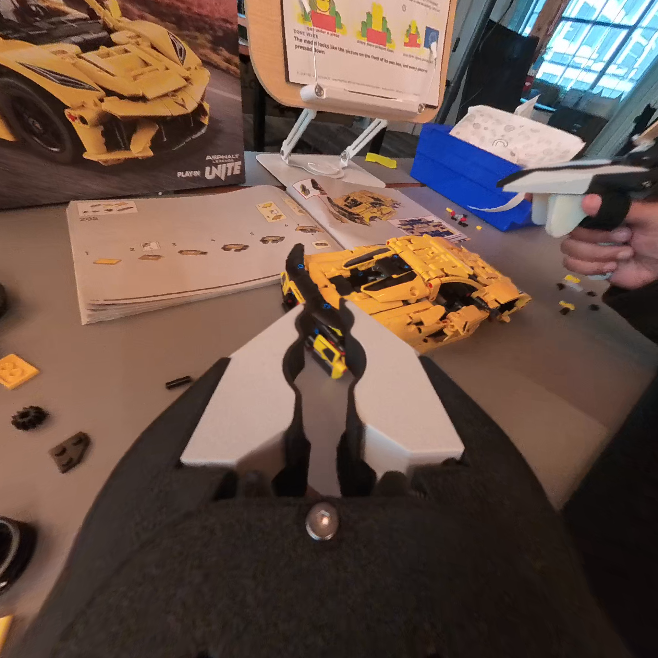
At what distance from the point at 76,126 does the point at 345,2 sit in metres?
0.351

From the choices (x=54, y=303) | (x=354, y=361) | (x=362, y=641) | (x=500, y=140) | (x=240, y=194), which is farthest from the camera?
(x=500, y=140)

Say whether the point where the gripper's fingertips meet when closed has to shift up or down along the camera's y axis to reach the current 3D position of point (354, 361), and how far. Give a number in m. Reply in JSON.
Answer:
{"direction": "down", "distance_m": 0.027}

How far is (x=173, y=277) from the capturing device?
0.258 m

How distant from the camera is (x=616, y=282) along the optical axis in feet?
1.002

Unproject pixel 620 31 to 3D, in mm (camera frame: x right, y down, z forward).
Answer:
(4496, -4591, 4263)

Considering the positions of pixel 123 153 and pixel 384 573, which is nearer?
pixel 384 573

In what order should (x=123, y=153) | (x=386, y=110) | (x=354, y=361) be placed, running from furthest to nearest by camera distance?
(x=386, y=110), (x=123, y=153), (x=354, y=361)

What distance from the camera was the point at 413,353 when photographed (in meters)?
0.097

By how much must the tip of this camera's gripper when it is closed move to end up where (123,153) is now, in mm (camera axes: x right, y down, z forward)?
(-233, -185, 161)

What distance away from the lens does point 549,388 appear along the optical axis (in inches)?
10.48

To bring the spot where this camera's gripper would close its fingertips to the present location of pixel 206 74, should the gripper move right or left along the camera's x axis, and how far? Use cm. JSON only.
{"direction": "left", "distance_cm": 14.3}

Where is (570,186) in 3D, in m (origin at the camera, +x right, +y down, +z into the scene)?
(0.214, -0.127, 0.245)

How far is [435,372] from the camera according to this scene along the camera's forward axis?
8.9 cm

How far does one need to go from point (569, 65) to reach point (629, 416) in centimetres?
735.3

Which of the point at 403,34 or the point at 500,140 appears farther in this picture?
the point at 500,140

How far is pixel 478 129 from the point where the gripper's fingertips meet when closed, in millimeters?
687

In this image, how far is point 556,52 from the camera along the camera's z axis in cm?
466.8

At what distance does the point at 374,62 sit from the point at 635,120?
10.025ft

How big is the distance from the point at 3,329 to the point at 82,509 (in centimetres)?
15.2

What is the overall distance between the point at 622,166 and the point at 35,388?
1.592 ft

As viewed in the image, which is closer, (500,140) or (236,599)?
(236,599)

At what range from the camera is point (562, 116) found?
486.2cm

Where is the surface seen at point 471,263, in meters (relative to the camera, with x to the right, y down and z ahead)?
(0.164, -0.076, 0.318)

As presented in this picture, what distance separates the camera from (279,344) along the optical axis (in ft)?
0.332

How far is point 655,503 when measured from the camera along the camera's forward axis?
0.184 metres

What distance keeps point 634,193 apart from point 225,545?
0.376m
